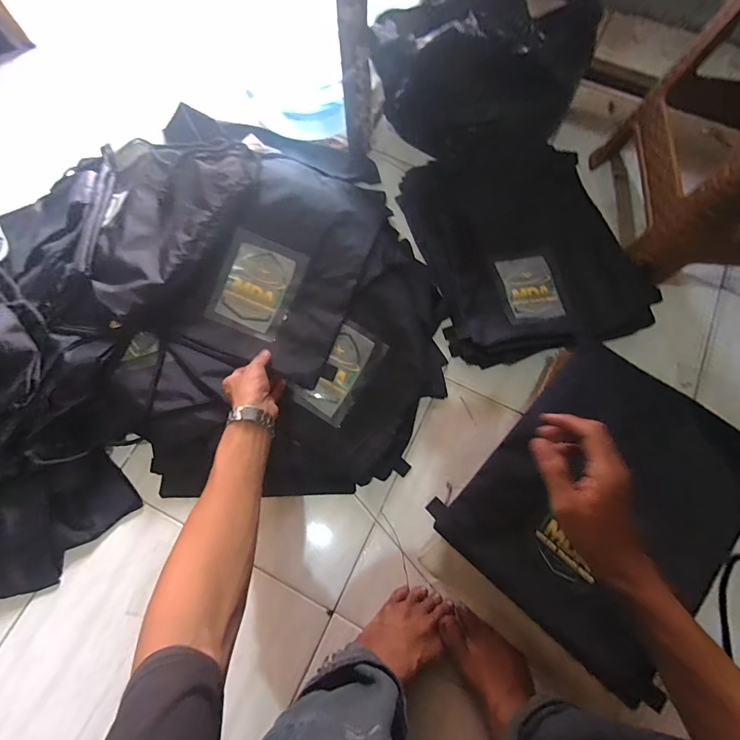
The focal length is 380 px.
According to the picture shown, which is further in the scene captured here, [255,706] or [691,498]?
[691,498]

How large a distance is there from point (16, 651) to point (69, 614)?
74 millimetres

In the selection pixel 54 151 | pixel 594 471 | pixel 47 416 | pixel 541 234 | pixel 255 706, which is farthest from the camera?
pixel 54 151

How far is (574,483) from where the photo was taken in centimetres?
34.7

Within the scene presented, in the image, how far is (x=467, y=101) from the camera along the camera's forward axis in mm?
691

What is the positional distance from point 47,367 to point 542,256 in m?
0.825

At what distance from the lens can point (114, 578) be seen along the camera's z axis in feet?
1.779

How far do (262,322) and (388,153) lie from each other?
46.2cm

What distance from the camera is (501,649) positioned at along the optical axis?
48.8cm

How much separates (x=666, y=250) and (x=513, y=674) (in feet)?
2.126

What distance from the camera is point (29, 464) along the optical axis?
539 mm

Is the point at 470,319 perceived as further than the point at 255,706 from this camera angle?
Yes

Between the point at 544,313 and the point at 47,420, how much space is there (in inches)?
31.37

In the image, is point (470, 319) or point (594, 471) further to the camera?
point (470, 319)

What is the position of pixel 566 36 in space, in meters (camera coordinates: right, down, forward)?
(0.332, -0.562, 0.637)

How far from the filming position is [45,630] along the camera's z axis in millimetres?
528

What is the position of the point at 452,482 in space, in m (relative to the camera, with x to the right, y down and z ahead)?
(0.130, 0.176, 0.592)

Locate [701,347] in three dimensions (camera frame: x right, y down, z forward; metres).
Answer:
(0.561, -0.037, 0.640)

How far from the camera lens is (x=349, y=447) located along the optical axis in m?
0.588

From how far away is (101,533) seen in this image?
58.1 cm

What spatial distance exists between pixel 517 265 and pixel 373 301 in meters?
0.292

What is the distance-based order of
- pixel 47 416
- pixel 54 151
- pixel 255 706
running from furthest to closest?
pixel 54 151 > pixel 47 416 > pixel 255 706

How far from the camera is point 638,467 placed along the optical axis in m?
0.601
